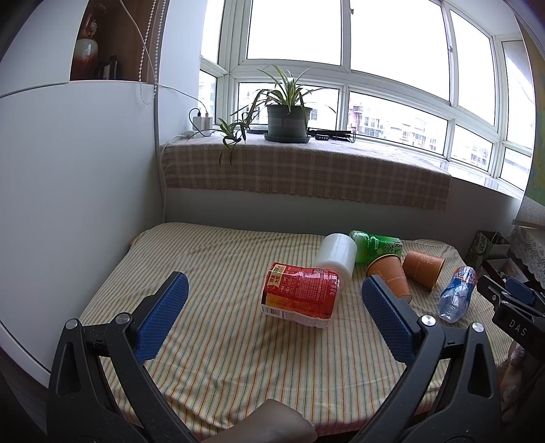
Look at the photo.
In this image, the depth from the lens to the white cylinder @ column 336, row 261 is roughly 0.302 metres.
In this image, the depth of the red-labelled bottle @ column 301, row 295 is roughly 0.240 metres.
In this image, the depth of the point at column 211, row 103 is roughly 1.005 metres.
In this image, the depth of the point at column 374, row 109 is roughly 1.080 metres.
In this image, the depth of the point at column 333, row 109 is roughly 1.112 metres.
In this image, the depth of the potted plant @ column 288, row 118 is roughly 0.560 metres.
